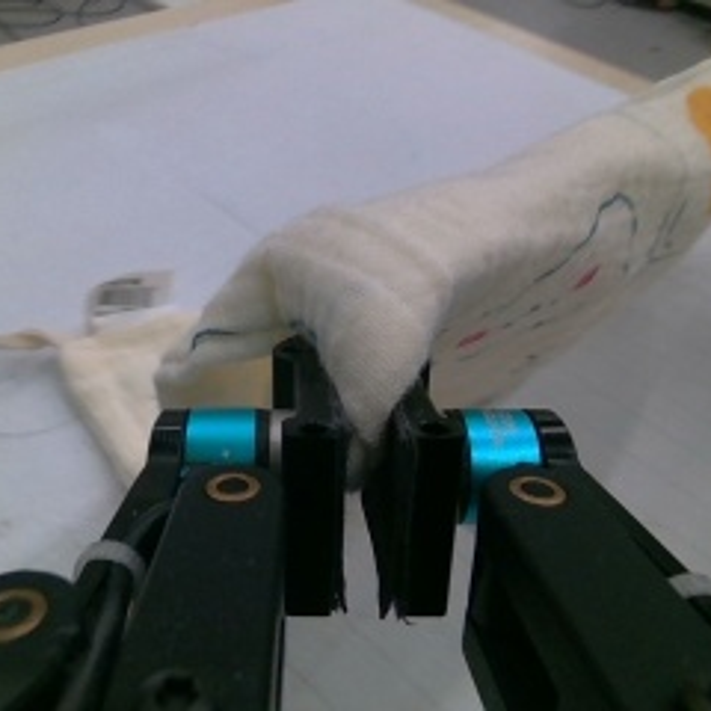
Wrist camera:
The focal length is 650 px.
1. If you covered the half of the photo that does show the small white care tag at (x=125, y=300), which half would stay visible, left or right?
Right.
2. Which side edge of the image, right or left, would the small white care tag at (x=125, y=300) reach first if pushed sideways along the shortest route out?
Left.
